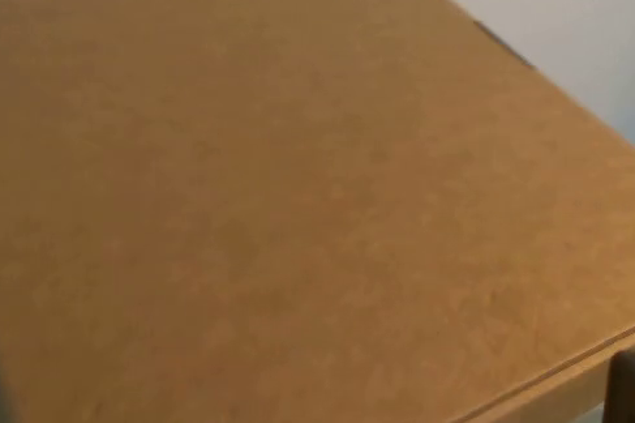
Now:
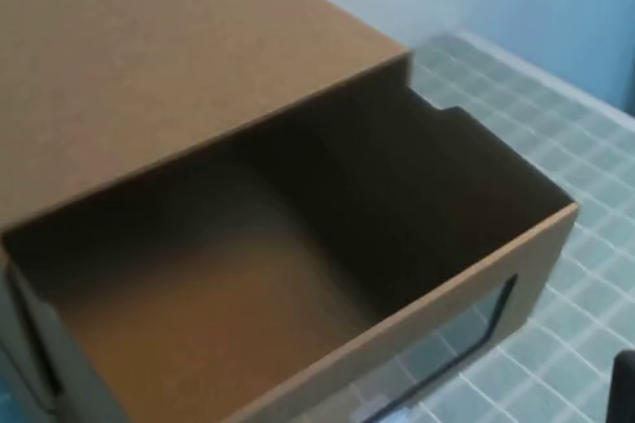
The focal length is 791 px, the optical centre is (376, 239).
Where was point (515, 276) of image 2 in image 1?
out of view
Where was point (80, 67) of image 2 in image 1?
[230, 228]
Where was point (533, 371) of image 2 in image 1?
out of view
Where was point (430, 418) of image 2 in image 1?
out of view
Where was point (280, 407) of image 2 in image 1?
out of view
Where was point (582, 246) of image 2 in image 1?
out of view
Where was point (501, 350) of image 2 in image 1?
out of view
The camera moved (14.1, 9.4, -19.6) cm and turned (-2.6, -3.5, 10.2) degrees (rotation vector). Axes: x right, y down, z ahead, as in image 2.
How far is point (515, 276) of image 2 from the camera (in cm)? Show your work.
In image 1: out of view, so can't triangulate
Depth by eye ≈ 45.9 cm
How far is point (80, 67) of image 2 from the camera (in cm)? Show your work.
In image 1: (230, 228)
Lens distortion: small
With the camera's turn undone = (230, 228) rotated by (2.6, 3.5, -10.2) degrees = (276, 214)
Parallax in x = 276 − 80 = 196 px
Pixels from centre = 276 − 376 = -100 px
Depth = (focal length × move right − pixels from centre × move ahead) / parallax = (791 × 14.1 − (-100) × (-19.6)) / 196 = (11153.1 − 1960) / 196 = 9193.1 / 196 = 46.9 cm
